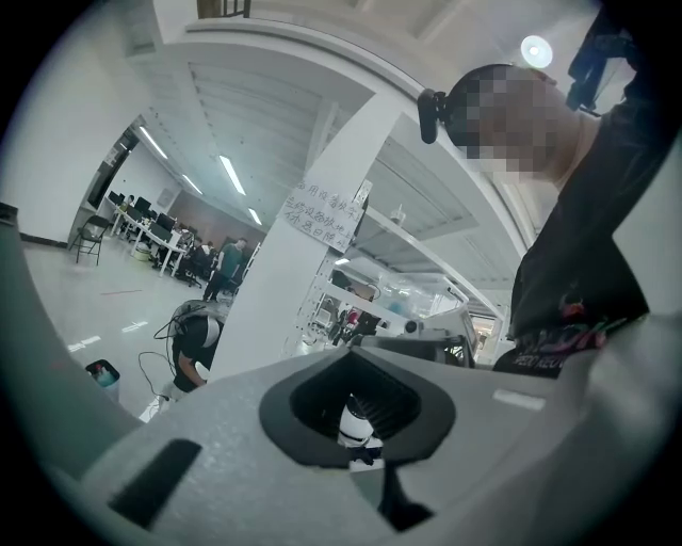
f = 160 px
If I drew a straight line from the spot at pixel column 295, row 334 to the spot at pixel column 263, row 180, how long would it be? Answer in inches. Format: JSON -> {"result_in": 132.9}
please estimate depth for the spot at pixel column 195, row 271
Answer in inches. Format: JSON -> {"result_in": 134.0}
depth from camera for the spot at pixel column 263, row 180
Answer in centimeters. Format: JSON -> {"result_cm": 283.9}
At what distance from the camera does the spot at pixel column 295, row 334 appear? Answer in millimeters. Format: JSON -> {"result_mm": 630}
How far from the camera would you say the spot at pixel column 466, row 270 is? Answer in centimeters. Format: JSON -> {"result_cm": 285.0}
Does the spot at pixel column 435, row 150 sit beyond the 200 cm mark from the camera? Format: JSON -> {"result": false}
